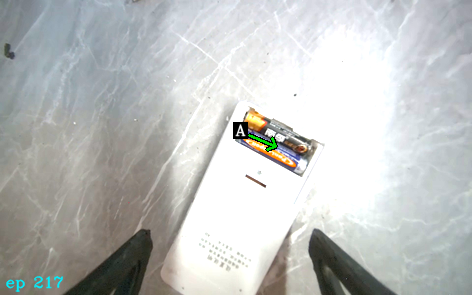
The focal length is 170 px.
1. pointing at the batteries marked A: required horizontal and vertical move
Right by 2.9 cm and up by 4.2 cm
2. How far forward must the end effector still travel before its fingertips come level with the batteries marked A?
2.8 cm
